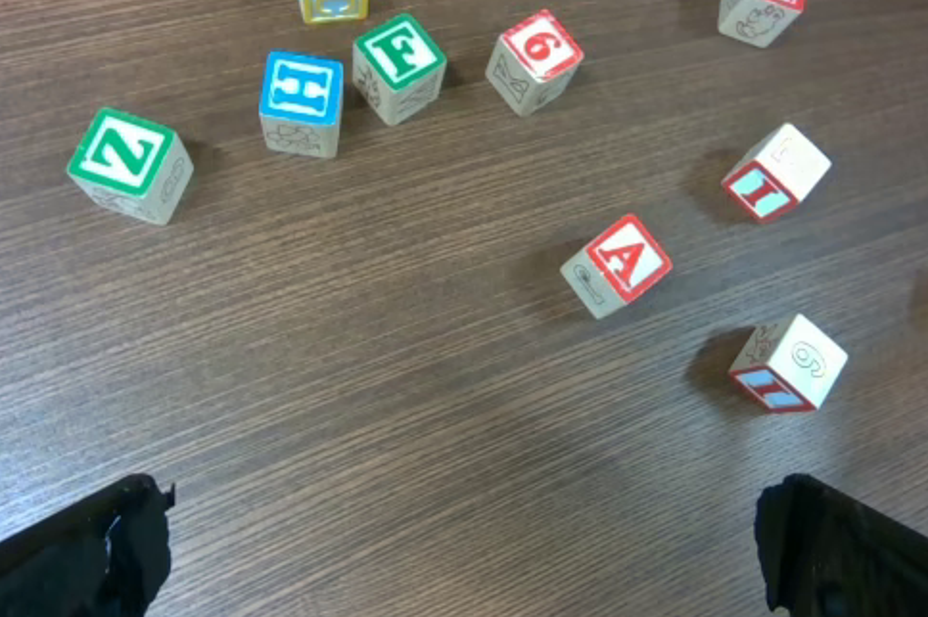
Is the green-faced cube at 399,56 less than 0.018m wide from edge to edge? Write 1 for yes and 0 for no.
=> 0
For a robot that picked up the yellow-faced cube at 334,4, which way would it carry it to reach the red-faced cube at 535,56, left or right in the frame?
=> right
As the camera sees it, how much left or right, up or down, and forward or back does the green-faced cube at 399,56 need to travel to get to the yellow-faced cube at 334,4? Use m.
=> left: 0.032, up: 0.032, forward: 0.022
